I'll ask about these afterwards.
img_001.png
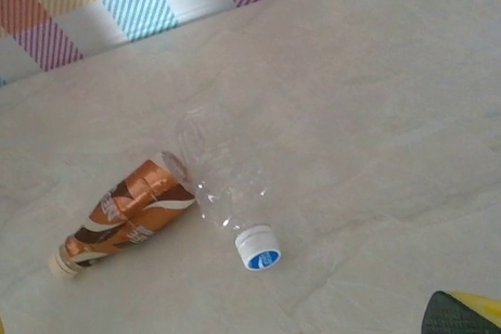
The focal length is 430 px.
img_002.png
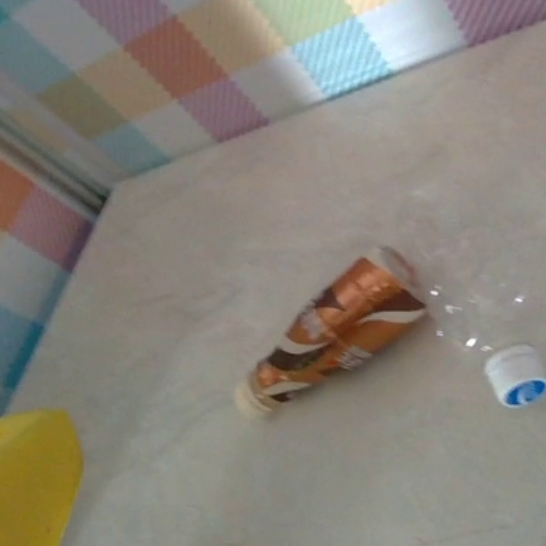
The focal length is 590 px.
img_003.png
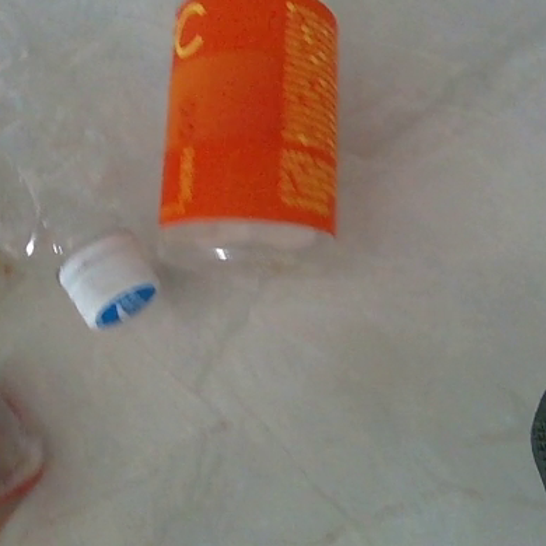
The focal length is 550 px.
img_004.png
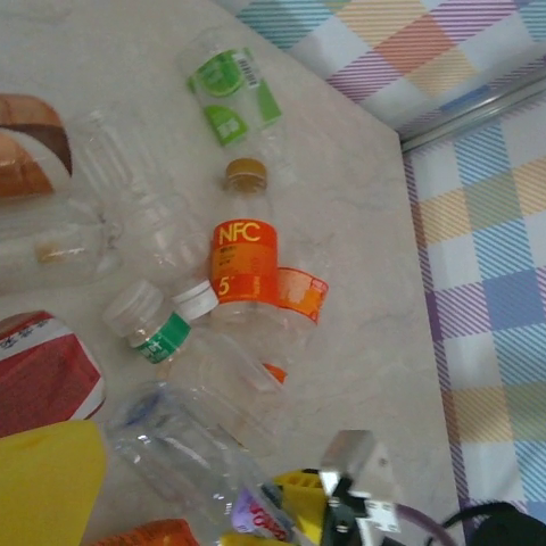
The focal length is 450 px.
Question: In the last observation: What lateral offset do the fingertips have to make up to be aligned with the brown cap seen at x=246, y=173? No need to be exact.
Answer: 7cm to the left or so.

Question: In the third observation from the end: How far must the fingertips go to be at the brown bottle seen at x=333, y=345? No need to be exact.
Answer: I estimate 32cm.

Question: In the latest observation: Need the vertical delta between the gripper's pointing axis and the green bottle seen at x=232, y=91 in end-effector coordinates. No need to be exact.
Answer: It's 4cm up.

